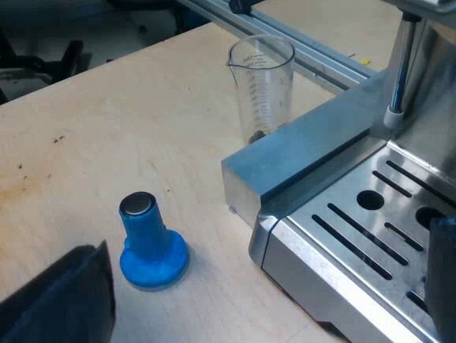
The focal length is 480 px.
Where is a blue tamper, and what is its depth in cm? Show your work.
Position in the image: (150, 242)
Opposite edges: (124, 241), (184, 239)
Apparent size = sqrt((184 - 124)^2 + (241 - 239)^2) = 60 px
Actual size ≈ 4.4 cm
Distance = focal length * actual size / apparent size = 480 * 4.4 / 60 = 35.2 cm
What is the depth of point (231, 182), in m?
0.38
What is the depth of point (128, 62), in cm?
58.9
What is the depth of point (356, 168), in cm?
36.1
